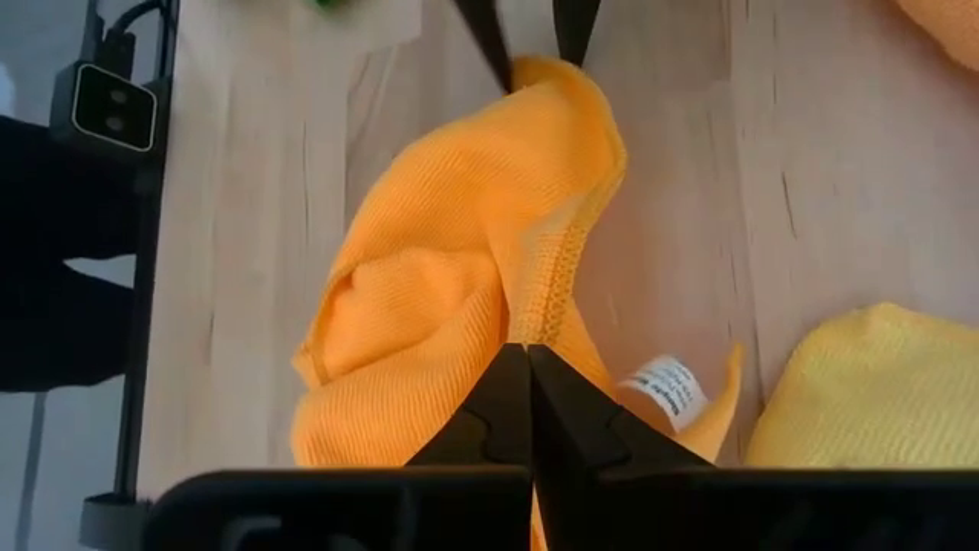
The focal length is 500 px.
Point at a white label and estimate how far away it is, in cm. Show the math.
Position in the image: (664, 380)
Opposite edges: (643, 367), (699, 414)
Span in pixels = sqrt((699 - 643)^2 + (414 - 367)^2) = 73 px
Real span: about 2.3 cm
Depth = focal length * real span / span in pixels = 500 * 2.3 / 73 = 15.8 cm
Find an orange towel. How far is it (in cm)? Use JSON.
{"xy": [950, 31], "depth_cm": 15.9}
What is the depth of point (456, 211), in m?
0.211
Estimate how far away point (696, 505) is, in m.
0.038
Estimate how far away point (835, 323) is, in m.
0.166
